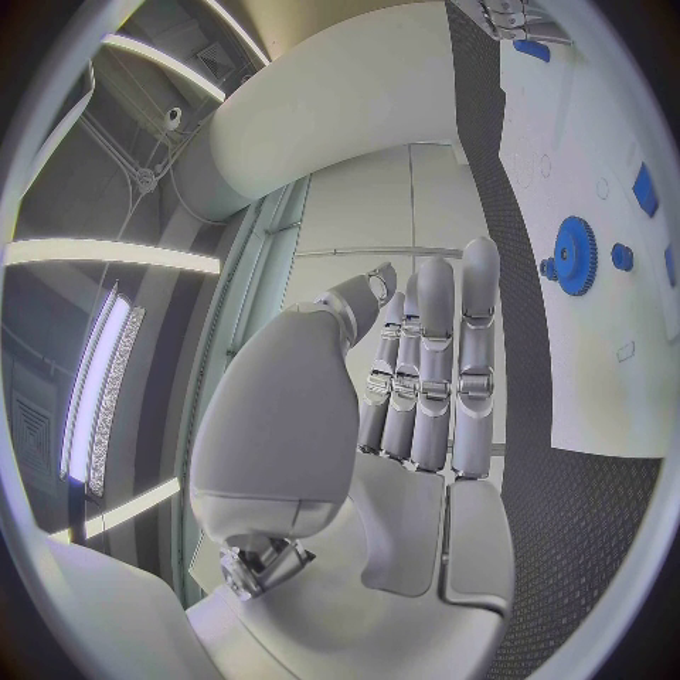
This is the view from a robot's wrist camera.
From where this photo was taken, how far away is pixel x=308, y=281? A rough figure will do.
I'd estimate 137 cm.
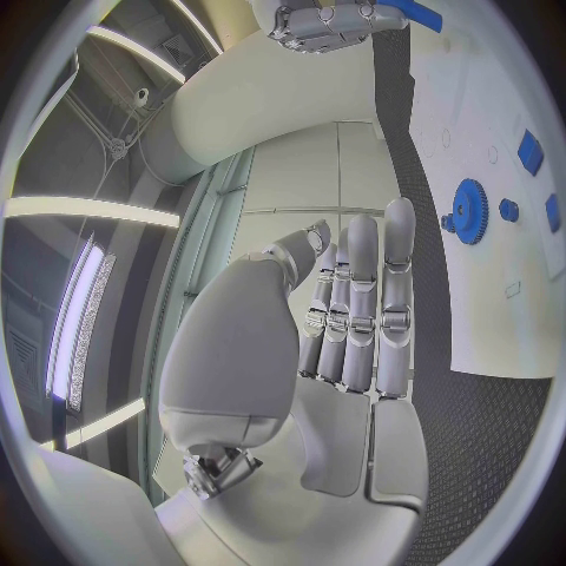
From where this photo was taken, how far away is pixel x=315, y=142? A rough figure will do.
I'd estimate 131 cm.
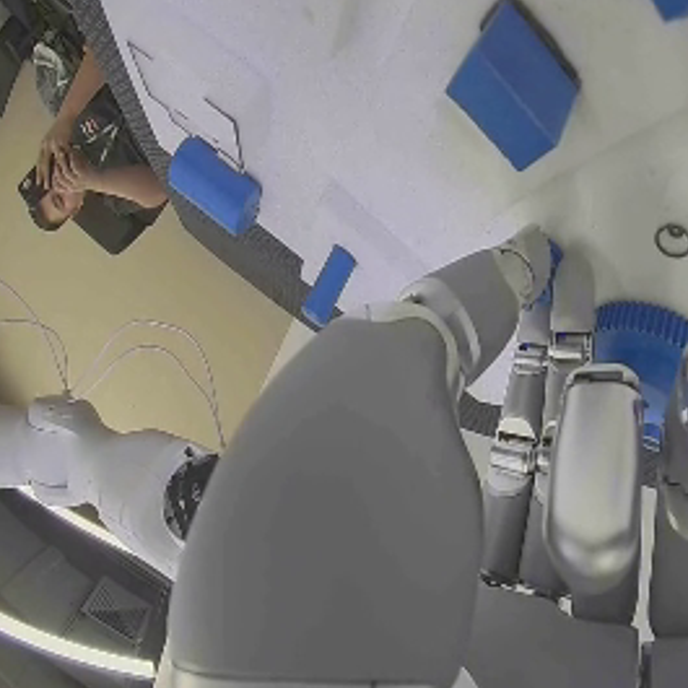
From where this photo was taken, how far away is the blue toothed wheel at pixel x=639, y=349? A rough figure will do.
I'd estimate 9 cm.
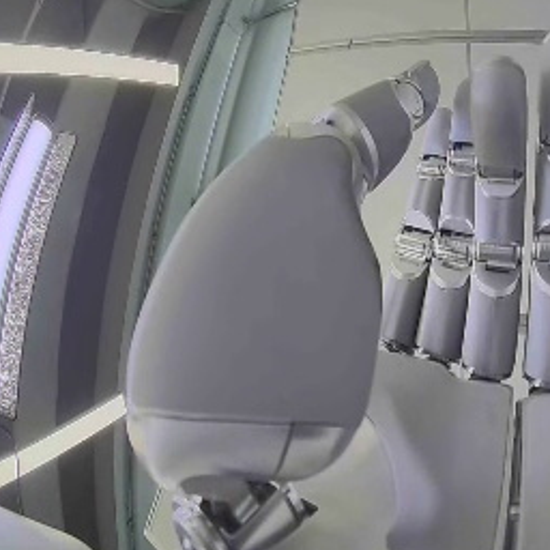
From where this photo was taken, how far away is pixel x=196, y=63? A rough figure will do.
I'd estimate 168 cm.
